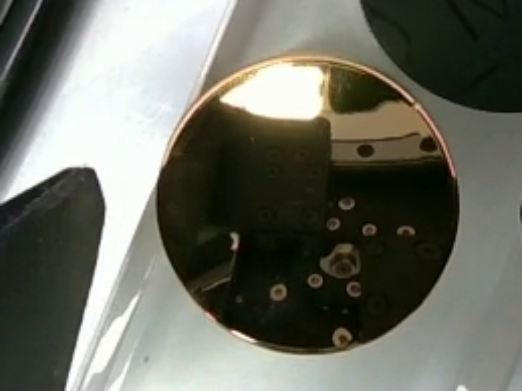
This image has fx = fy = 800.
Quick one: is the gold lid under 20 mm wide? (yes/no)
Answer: No
